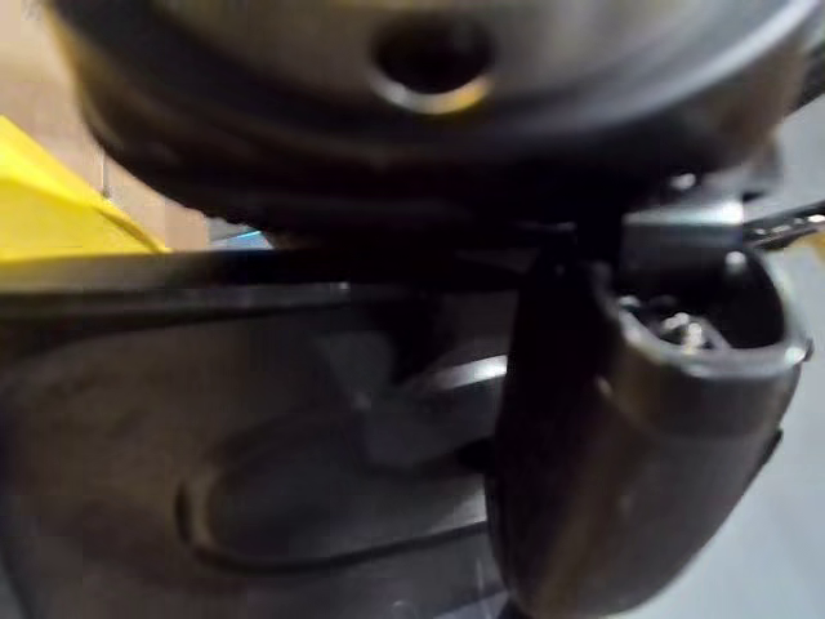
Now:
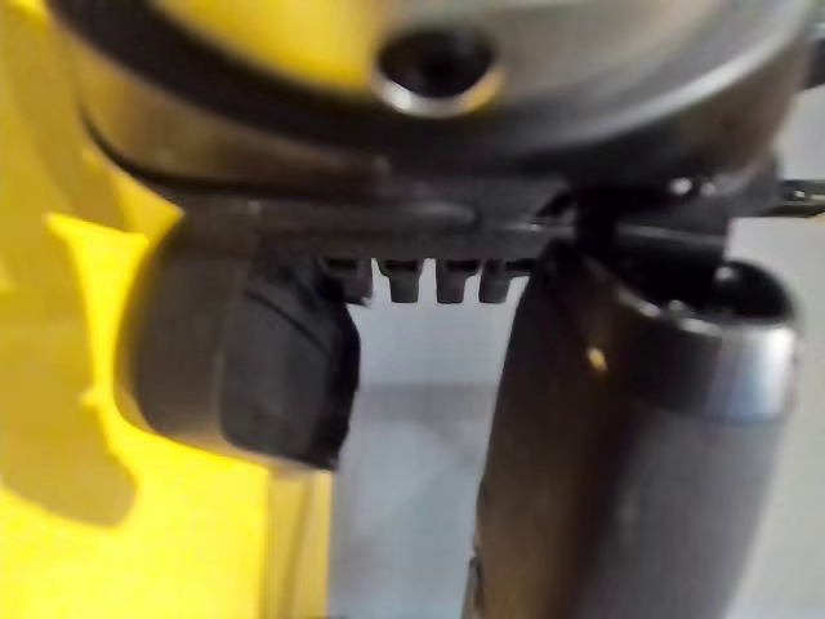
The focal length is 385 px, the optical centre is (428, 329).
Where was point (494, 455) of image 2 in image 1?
on the gripper
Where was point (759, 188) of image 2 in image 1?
on the gripper
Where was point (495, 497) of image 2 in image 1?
on the gripper
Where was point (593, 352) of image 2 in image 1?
moved
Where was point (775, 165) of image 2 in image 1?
on the gripper
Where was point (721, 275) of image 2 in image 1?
on the gripper
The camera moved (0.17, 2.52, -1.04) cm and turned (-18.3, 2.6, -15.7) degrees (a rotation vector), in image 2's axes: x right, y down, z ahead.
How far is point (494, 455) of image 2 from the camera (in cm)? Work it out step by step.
Same point in image 1: it moves with the camera, so can't triangulate
Depth ≈ 7.3 cm
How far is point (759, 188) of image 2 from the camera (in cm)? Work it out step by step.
Same point in image 1: it moves with the camera, so can't triangulate
Depth ≈ 5.7 cm
